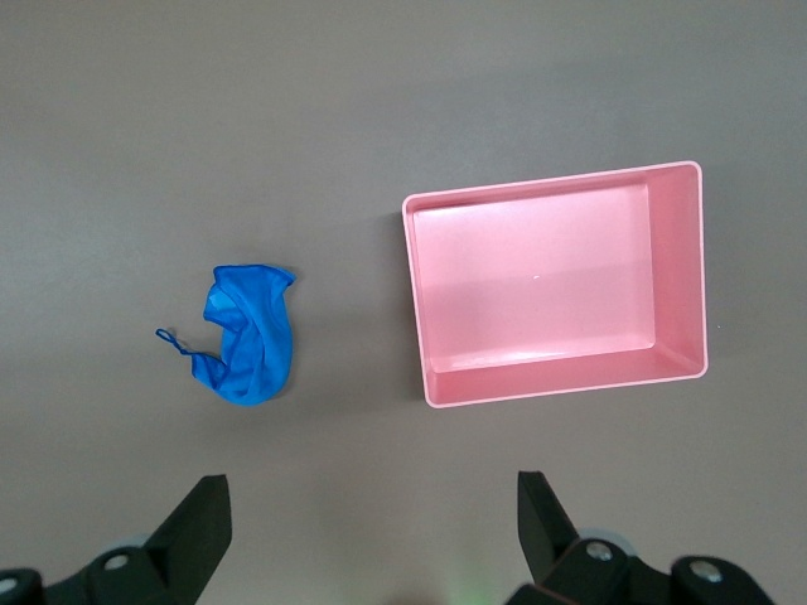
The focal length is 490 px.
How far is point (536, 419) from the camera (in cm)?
66.1
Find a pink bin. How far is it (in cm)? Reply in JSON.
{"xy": [556, 284], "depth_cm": 62.8}
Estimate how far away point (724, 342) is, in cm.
63.9
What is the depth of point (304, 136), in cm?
61.1
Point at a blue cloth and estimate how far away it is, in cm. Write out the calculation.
Position in the image: (245, 299)
Edge pixels: (199, 380), (295, 278)
Size in the image = √((295 − 199)² + (380 − 278)²) = 140 px
Actual size ≈ 18.8 cm
Depth = focal length × actual size ÷ size in the image = 490 × 18.8 ÷ 140 = 65.8 cm
